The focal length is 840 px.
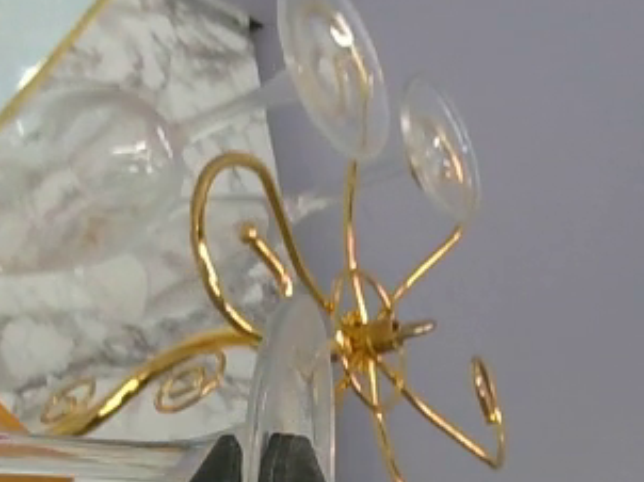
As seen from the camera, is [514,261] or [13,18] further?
[514,261]

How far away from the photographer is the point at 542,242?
84.9 centimetres

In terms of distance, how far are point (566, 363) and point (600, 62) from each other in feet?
0.96

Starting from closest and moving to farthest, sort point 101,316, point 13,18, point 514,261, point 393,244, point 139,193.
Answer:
1. point 139,193
2. point 13,18
3. point 101,316
4. point 514,261
5. point 393,244

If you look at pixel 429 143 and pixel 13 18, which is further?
pixel 13 18

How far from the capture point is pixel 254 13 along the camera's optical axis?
1.03 metres

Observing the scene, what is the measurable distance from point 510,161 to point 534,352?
0.650 feet

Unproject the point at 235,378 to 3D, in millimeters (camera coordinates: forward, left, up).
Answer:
(781, 82, -130)

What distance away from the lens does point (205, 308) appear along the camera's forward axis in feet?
2.54

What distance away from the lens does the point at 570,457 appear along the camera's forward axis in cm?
80.6

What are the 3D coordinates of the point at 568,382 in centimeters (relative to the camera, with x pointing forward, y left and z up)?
(81.7, -24.2, -14.0)

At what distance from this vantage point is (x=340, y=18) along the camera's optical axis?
12.16 inches

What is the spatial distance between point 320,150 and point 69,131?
2.130 feet

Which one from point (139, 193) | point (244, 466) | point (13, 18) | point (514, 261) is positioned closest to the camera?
point (244, 466)

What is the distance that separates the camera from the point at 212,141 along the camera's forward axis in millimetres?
863

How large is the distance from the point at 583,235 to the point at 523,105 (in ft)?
0.49

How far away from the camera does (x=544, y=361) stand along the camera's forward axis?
2.729 feet

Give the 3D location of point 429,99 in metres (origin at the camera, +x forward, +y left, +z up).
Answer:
(0.384, -0.048, 0.062)

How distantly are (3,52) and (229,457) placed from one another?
0.50 meters

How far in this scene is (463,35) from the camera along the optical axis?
924 mm

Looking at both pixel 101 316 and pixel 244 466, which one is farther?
pixel 101 316

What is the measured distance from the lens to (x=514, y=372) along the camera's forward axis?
0.85m

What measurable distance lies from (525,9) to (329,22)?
2.098ft
